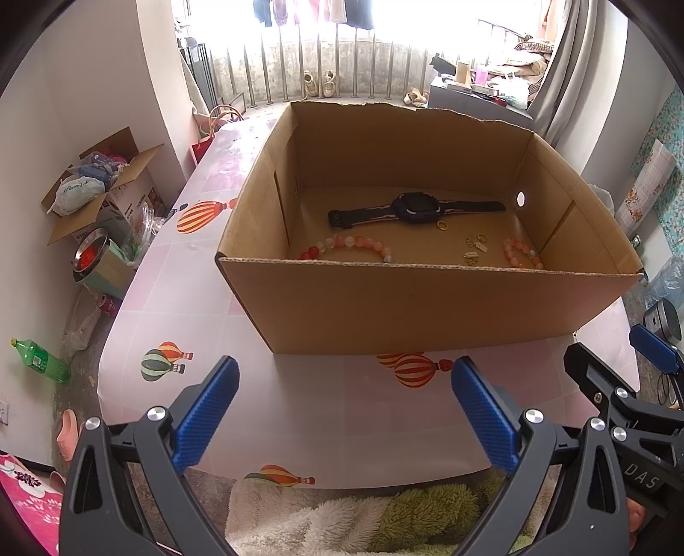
Roughly how much farther back than the cardboard box at pixel (428, 308) is the spot at (313, 142)?
Options: 12.6 centimeters | 40.0 centimeters | 22.4 centimeters
12.6 centimeters
Roughly how much farther back than the watch at pixel (417, 210) is the spot at (278, 84)?
Options: 121.9 centimeters | 251.6 centimeters | 84.9 centimeters | 175.1 centimeters
121.9 centimeters
Roughly how much farther back than the spot at (303, 406) is the spot at (172, 110)?
Options: 240.1 centimeters | 109.4 centimeters | 49.9 centimeters
49.9 centimeters
Roughly how much farther back than the spot at (361, 512) is the spot at (165, 350)?
Options: 2.4 centimeters | 4.4 centimeters
4.4 centimeters
Estimate the distance between the camera and the spot at (450, 108).
Options: 53.3 centimeters | 94.2 centimeters | 294.3 centimeters | 166.5 centimeters
94.2 centimeters
Give an estimate of the distance between the watch at pixel (417, 210) and the cardboard box at pixel (428, 308).
Options: 17.4 centimeters | 30.2 centimeters | 52.5 centimeters
17.4 centimeters
